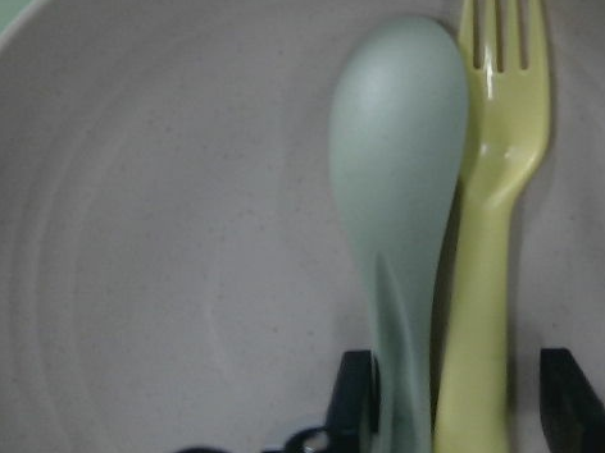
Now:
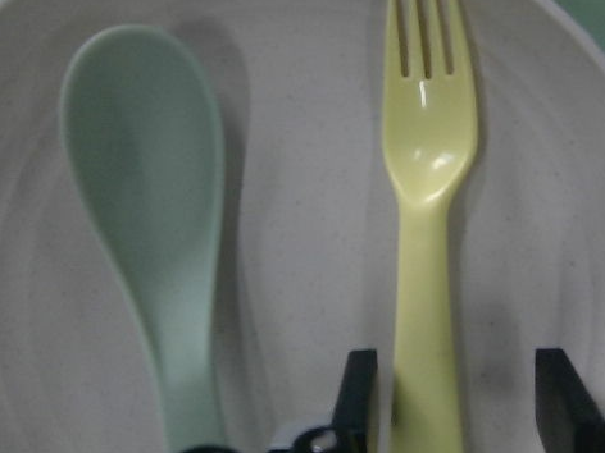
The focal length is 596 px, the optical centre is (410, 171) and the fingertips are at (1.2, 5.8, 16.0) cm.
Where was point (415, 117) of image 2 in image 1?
[484, 111]
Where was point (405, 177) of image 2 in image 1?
[469, 173]
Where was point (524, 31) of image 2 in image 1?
[601, 24]
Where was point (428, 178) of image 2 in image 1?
[493, 175]
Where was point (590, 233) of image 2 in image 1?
out of view
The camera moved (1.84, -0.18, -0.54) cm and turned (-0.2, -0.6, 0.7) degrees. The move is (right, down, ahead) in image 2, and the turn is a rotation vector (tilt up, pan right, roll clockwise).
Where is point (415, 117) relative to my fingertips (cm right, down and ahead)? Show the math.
In image 1: (484, 111)
Lens distortion: small
Without the rotation = (484, 111) rotated by (0.2, 0.6, -0.7) degrees = (490, 108)
Shift in x = 490 - 415 = 75 px
Pixels from centre = 490 - 410 = 80 px
Depth = (focal length * move right - pixels from centre * move ahead) / shift = (596 * 1.84 - 80 * (-0.54)) / 75 = (1096.64 - (-43.2)) / 75 = 1139.84 / 75 = 15.2 cm
Right of the camera = (x - centre x) * depth / focal length = (415 - 410) * 15.2 / 596 = 0.1 cm
Down from the camera = (y - centre y) * depth / focal length = (117 - 171) * 15.2 / 596 = -1.4 cm
From the fingertips = (right, down, depth) - fingertips = (0.1, -1.4, 15.2) - (1.2, 5.8, 16.0) = (-1.1, -7.2, -0.8) cm
Between the fingers? no
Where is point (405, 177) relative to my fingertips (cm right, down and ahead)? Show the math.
In image 1: (469, 173)
Lens distortion: small
Without the rotation = (469, 173) rotated by (0.2, 0.6, -0.7) degrees = (475, 170)
Shift in x = 475 - 405 = 70 px
Pixels from centre = 475 - 410 = 65 px
Depth = (focal length * move right - pixels from centre * move ahead) / shift = (596 * 1.84 - 65 * (-0.54)) / 70 = (1096.64 - (-35.1)) / 70 = 1131.74 / 70 = 16.2 cm
Right of the camera = (x - centre x) * depth / focal length = (405 - 410) * 16.2 / 596 = -0.1 cm
Down from the camera = (y - centre y) * depth / focal length = (177 - 171) * 16.2 / 596 = 0.2 cm
From the fingertips = (right, down, depth) - fingertips = (-0.1, 0.2, 16.2) - (1.2, 5.8, 16.0) = (-1.3, -5.6, 0.2) cm
Between the fingers? no
